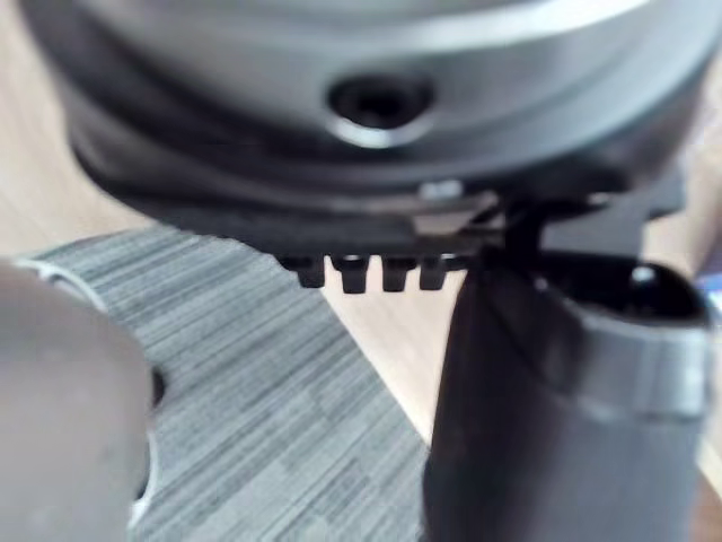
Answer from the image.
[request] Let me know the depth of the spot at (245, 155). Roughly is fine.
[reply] Maybe 4 centimeters.
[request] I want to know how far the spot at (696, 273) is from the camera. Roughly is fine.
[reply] It's about 24 centimeters away.
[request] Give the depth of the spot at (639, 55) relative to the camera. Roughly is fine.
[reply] 4 centimeters, roughly.
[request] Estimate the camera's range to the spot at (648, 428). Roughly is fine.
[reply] About 4 centimeters.
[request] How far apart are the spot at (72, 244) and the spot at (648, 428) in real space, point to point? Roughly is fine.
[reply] About 63 centimeters apart.
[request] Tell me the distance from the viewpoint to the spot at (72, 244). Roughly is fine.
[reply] 47 centimeters, roughly.
